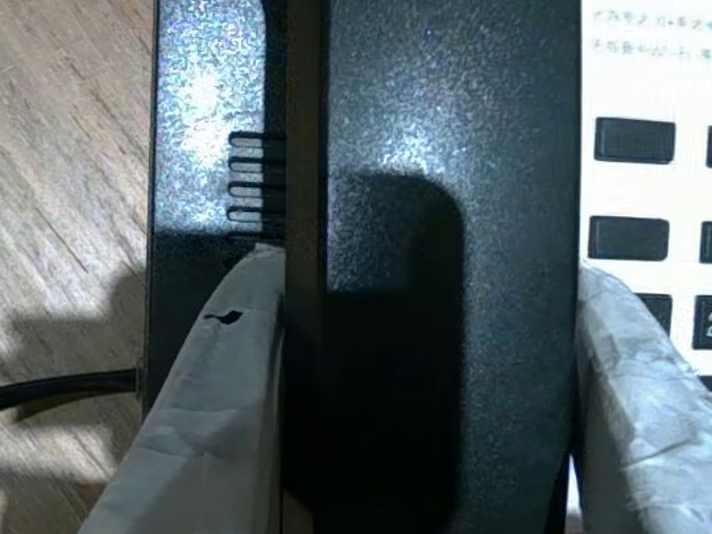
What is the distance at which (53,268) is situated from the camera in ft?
0.601

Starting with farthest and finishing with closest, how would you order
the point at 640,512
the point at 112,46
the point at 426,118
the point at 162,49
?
the point at 112,46 → the point at 162,49 → the point at 426,118 → the point at 640,512

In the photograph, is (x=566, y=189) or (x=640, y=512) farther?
(x=566, y=189)

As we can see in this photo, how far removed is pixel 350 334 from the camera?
89mm

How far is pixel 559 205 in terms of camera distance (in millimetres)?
93

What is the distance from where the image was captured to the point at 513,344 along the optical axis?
3.60 inches

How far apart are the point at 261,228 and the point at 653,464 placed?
0.300 feet

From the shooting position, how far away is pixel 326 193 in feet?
0.294

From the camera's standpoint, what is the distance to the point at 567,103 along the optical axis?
0.094 metres

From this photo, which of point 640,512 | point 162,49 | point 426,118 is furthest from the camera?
point 162,49

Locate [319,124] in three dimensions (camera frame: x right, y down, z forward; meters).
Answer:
(-0.004, -0.015, 0.090)

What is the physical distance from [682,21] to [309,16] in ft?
0.296

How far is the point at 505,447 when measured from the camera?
9.1 cm

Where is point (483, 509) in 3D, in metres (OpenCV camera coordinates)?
(0.014, 0.026, 0.090)

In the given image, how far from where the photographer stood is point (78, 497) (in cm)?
18.3

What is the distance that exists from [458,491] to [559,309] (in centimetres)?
2.2

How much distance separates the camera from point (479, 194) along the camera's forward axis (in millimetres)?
92

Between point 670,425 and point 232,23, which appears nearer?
point 670,425

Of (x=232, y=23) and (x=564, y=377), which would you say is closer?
(x=564, y=377)

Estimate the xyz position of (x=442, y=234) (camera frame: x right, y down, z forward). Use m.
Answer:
(0.009, -0.003, 0.091)

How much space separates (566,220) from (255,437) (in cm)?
4.1

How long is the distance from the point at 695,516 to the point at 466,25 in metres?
0.054
